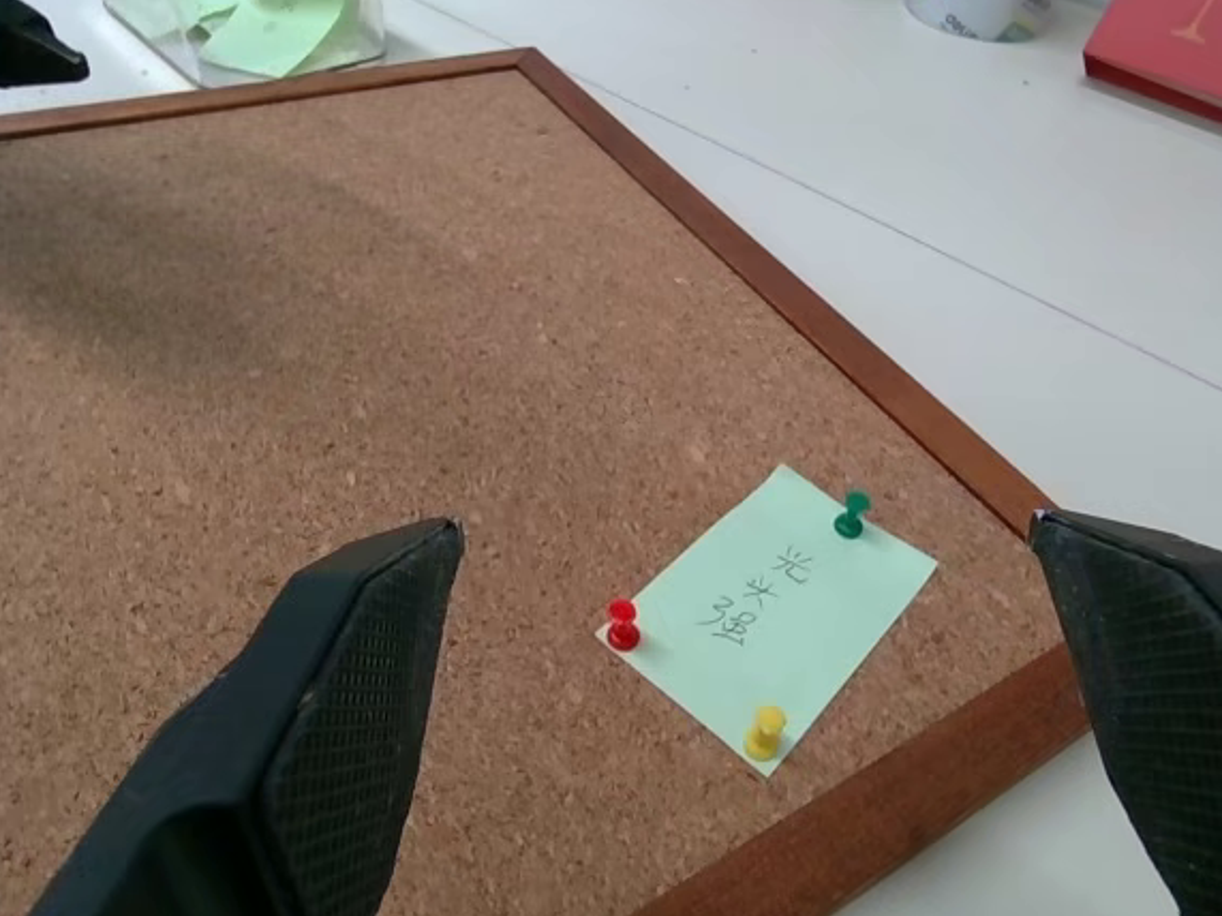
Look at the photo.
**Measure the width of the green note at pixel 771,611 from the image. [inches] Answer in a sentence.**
Edge to edge, the green note at pixel 771,611 spans 2.0 inches.

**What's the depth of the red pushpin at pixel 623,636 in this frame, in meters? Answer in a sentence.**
The depth of the red pushpin at pixel 623,636 is 0.196 meters.

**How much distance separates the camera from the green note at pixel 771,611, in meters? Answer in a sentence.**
The z-distance from the camera to the green note at pixel 771,611 is 0.208 meters.

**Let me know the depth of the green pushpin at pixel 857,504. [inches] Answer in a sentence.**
From the viewpoint of this photo, the green pushpin at pixel 857,504 is 8.7 inches away.

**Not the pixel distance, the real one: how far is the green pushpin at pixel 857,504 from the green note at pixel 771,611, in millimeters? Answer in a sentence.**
The distance separating the green pushpin at pixel 857,504 and the green note at pixel 771,611 is roughly 38 millimeters.

